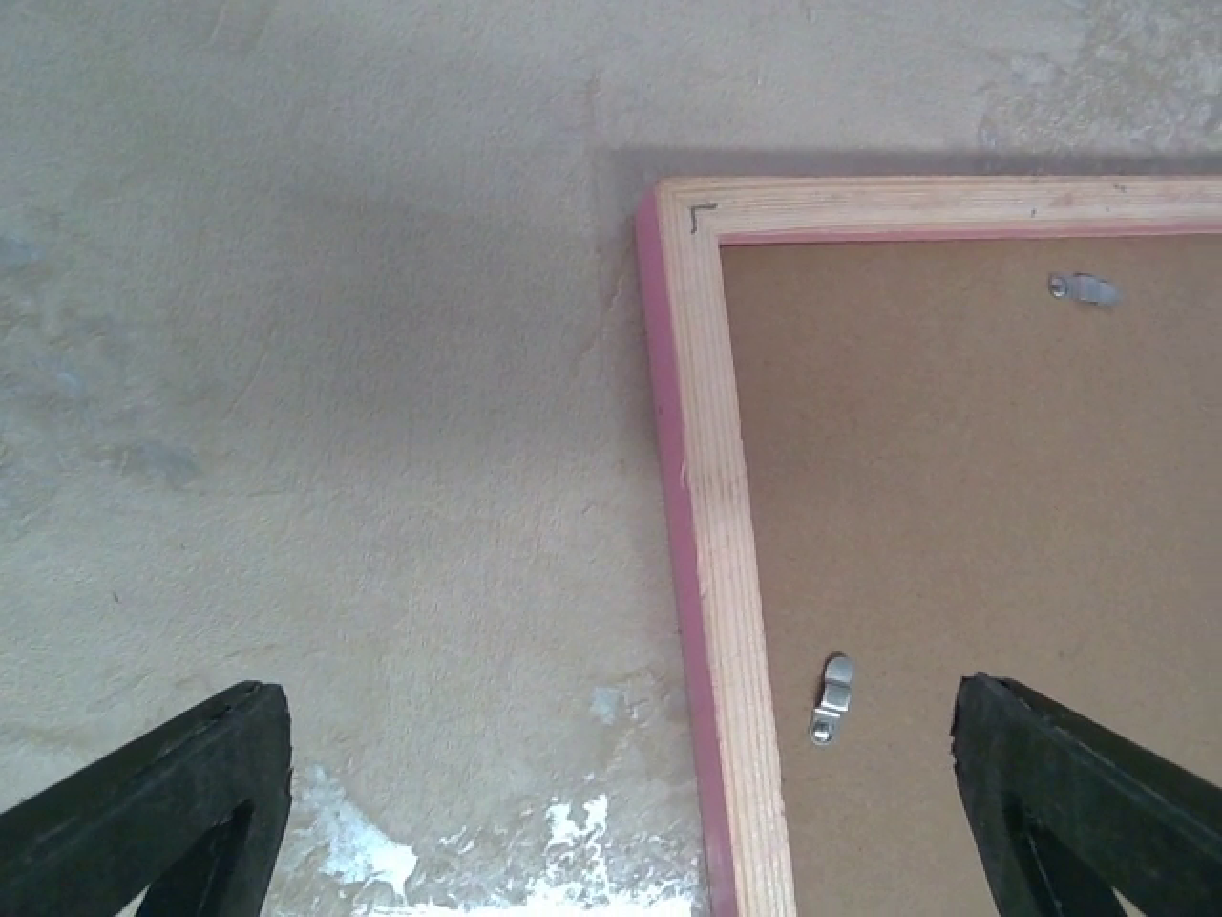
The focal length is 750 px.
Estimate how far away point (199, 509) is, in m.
0.170
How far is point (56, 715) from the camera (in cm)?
16.1
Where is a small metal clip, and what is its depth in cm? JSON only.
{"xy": [837, 673], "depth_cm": 19.7}
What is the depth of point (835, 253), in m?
0.209
